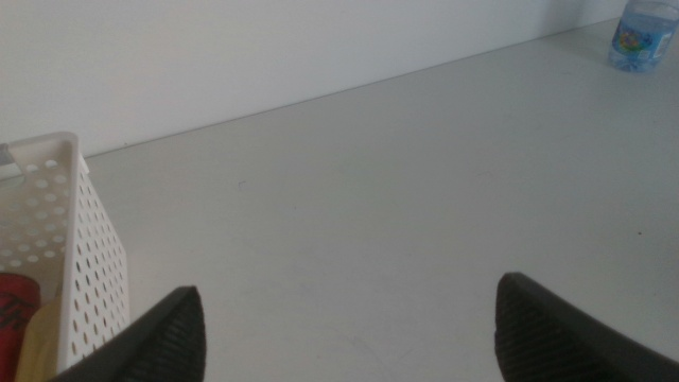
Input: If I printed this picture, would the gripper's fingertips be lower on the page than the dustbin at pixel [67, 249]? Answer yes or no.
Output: yes
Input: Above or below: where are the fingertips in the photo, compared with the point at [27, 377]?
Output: above
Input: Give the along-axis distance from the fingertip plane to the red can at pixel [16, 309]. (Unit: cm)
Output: around 22.2 cm
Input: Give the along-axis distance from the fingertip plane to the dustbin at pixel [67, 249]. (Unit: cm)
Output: around 18.1 cm
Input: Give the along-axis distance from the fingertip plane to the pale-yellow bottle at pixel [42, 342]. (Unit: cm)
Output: around 18.9 cm
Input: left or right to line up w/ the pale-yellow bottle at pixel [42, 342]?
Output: left
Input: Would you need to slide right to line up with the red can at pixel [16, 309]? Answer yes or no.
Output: no
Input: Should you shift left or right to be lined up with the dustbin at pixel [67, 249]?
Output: left
